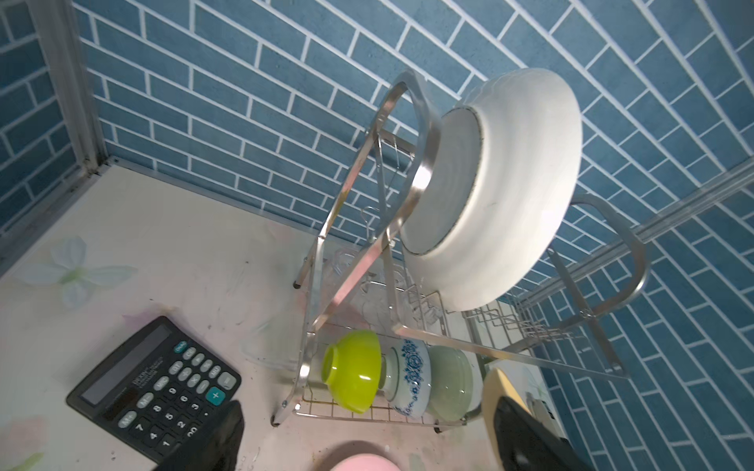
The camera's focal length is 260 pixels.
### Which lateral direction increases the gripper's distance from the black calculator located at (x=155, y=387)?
Right.

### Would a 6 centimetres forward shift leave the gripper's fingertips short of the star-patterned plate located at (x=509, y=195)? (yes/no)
Yes.

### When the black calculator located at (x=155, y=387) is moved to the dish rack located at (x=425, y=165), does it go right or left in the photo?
Right.

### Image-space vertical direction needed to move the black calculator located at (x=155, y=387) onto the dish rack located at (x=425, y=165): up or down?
Up.

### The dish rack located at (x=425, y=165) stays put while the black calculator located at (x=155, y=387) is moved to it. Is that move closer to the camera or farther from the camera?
Closer.

